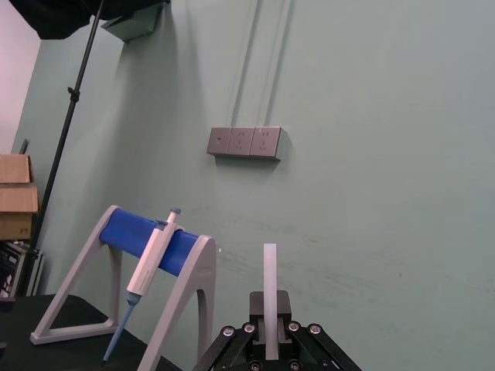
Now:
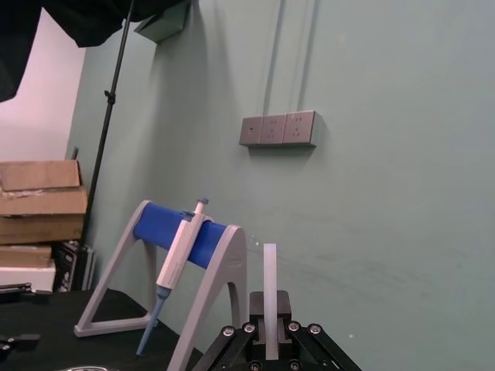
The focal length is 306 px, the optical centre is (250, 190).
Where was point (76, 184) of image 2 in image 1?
[26, 180]
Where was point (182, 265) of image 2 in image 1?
[153, 272]
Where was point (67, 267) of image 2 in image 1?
[10, 269]
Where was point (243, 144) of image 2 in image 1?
[210, 153]
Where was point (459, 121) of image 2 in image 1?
[406, 148]
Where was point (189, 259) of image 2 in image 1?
[159, 266]
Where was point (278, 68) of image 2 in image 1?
[248, 82]
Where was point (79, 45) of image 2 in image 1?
[41, 37]
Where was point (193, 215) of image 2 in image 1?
[166, 224]
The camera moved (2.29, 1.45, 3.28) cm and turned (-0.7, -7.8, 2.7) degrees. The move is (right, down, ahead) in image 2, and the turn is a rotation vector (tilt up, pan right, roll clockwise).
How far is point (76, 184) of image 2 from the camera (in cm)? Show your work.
In image 1: (26, 180)
Lens distortion: small
With the camera's turn undone = (26, 180) rotated by (0.7, 7.8, -2.7) degrees = (84, 186)
Disparity in x = 84 - 76 = 8 px, too small to triangulate
Depth by eye ≈ 175.5 cm
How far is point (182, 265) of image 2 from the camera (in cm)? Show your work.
In image 1: (153, 272)
Lens distortion: small
With the camera's turn undone = (153, 272) rotated by (0.7, 7.8, -2.7) degrees = (201, 269)
Disparity in x = 201 - 182 = 19 px
Pixels from centre = 201 - 250 = -49 px
Depth = (focal length · move right - pixels from centre · move ahead) / disparity = (306 · 2.29 - (-49) · 3.28) / 19 = (700.74 - (-160.72)) / 19 = 861.46 / 19 = 45.3 cm
